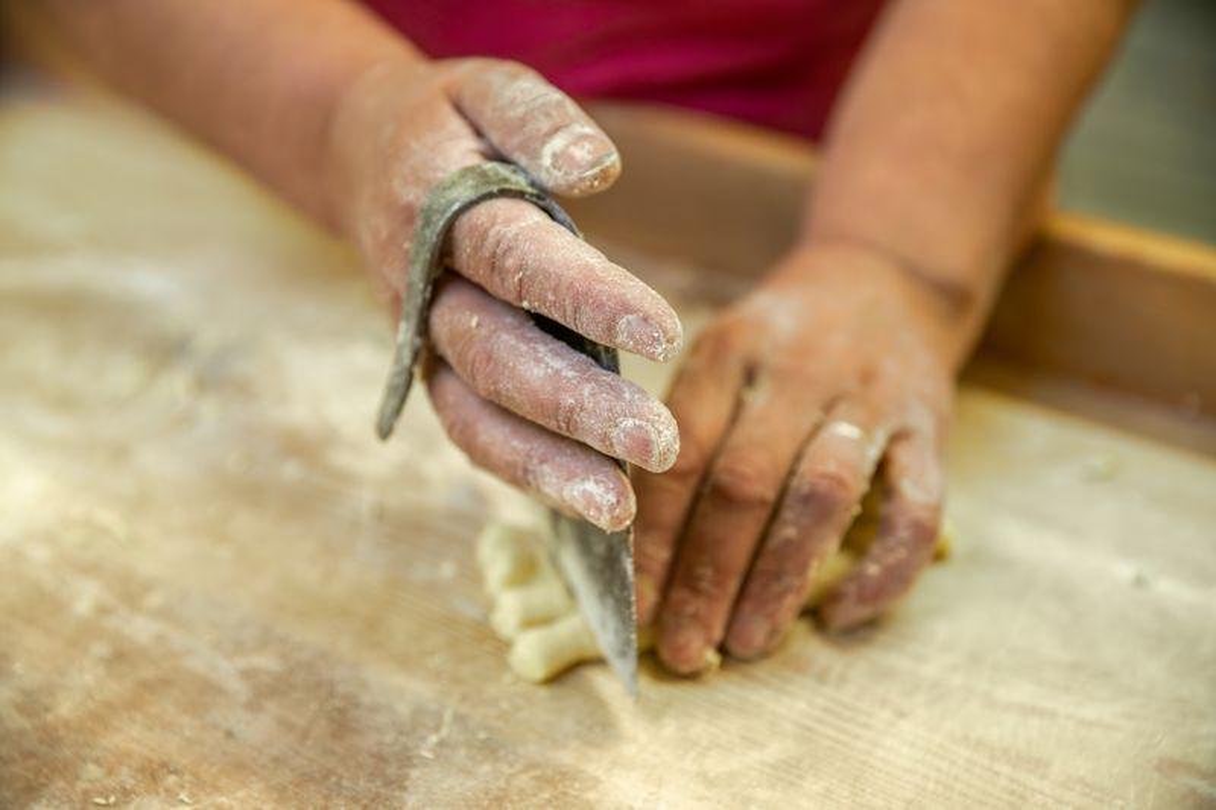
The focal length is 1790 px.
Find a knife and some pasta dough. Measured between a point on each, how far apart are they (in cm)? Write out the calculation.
Knife: pixel (572, 535), depth ~ 51.8 cm
Pasta dough: pixel (555, 611), depth ~ 53.0 cm
Gap across the image ~ 2.4 cm
Depth gap = 53.0 - 51.8 = 1.2 cm
Straight-line distance = sqrt(gap across the image**2 + depth gap**2) = sqrt(2.4**2 + 1.2**2) = 2.7 cm
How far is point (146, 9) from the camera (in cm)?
65.8
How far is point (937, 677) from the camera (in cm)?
52.2
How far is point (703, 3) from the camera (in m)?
0.698
